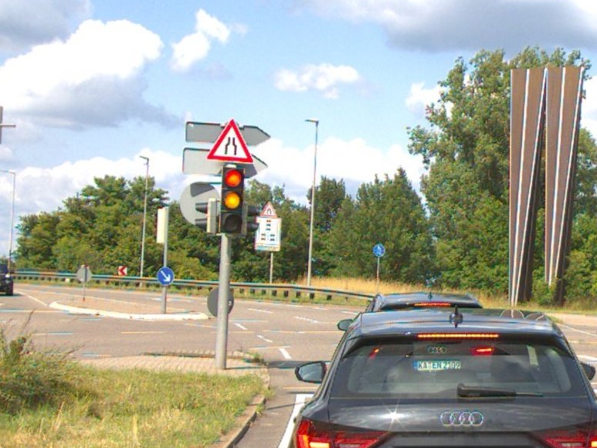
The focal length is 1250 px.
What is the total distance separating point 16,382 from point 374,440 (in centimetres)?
758

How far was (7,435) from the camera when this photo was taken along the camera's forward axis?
10716mm

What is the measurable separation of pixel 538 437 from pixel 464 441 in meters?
0.35

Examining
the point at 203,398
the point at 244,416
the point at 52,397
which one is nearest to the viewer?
the point at 52,397

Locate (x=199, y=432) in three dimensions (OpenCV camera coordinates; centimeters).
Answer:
(-95, 191, 1215)

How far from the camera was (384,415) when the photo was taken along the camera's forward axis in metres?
5.62

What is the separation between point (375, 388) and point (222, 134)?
1665 centimetres

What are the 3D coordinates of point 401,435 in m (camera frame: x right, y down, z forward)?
(0.46, 0.92, 5.66)

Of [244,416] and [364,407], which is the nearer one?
[364,407]

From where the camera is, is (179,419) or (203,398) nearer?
(179,419)

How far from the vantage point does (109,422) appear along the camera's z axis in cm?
1262

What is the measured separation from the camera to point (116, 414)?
13.6 meters

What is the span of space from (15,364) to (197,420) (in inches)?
72.0

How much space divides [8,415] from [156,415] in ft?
7.35

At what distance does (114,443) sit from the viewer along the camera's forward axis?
426 inches

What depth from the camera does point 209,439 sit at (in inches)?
464

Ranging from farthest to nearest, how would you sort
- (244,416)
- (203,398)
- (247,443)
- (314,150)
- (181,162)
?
(314,150) → (181,162) → (203,398) → (244,416) → (247,443)

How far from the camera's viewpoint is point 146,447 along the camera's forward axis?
35.8 feet

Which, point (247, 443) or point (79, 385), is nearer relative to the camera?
point (247, 443)

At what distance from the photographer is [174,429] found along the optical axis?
12089 millimetres

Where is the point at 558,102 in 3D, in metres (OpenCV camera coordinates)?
(13.34, -6.01, 63.46)

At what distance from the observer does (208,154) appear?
875 inches

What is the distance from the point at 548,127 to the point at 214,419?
52.4m
